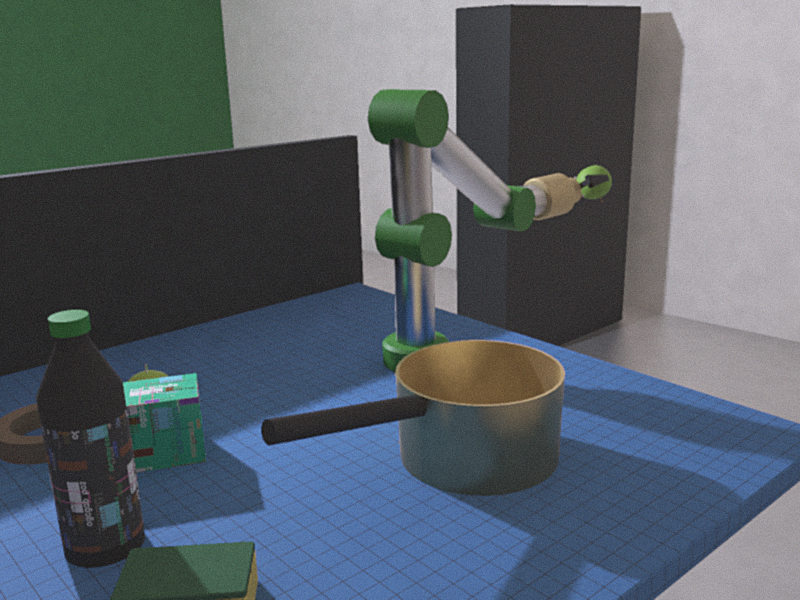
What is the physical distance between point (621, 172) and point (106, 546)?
8.364ft

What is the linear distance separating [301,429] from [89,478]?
0.175 m

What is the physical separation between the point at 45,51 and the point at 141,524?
3835 mm

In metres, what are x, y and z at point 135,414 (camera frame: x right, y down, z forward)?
(-0.265, 0.115, 0.803)

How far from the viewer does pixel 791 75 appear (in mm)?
2658

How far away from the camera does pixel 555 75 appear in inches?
100.12

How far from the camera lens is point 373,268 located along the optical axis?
3.928 m

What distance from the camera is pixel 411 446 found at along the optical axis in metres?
0.789

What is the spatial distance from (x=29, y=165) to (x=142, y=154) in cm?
62.0

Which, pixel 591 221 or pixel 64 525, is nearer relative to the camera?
pixel 64 525

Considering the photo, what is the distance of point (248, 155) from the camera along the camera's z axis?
1250 millimetres

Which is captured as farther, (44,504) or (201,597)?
(44,504)

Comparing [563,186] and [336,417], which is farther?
[563,186]

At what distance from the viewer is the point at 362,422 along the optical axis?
0.703 meters

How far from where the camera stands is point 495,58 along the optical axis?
2.430m

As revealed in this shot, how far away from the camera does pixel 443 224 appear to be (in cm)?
101.0

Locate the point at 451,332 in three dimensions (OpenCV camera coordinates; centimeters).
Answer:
(7.7, 4.8, 119.3)

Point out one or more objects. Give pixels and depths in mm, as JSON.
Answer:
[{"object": "bottle", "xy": [88, 448], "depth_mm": 641}, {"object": "sponge", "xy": [189, 573], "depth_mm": 603}]
